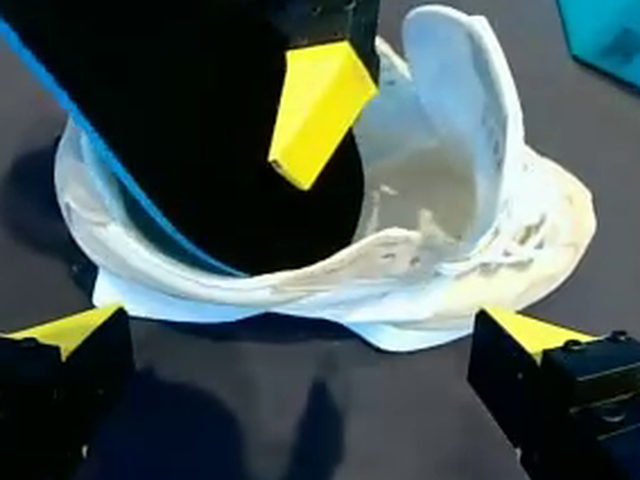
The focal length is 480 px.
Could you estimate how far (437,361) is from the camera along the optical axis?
0.263 metres

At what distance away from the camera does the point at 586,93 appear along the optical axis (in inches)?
14.39

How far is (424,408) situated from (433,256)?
0.125m

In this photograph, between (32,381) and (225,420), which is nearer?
(32,381)

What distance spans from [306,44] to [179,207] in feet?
0.207

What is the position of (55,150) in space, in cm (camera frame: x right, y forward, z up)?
(-15.3, 24.1, 4.6)

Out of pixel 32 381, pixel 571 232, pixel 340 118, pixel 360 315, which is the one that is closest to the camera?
pixel 32 381

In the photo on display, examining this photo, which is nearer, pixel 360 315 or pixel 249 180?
pixel 249 180

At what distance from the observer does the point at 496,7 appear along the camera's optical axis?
36.9cm

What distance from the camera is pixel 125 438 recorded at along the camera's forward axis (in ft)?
0.697

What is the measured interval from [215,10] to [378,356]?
0.198 meters

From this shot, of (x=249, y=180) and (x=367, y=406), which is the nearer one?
(x=249, y=180)

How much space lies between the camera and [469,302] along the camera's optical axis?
0.731ft

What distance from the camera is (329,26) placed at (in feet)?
0.447

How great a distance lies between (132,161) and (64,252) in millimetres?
162

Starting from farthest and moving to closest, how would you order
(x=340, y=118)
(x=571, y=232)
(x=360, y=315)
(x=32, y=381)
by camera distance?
(x=571, y=232), (x=360, y=315), (x=340, y=118), (x=32, y=381)

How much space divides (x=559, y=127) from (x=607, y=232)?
0.303 ft

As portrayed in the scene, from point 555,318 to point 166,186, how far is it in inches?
10.78

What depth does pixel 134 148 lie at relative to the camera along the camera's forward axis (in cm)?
9.9

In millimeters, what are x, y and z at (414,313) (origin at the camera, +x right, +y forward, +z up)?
(43, 216, -35)

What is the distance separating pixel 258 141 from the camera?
0.445 feet

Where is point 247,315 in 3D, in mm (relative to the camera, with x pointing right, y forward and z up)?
(-36, 239, -39)

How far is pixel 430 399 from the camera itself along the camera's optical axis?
0.840ft
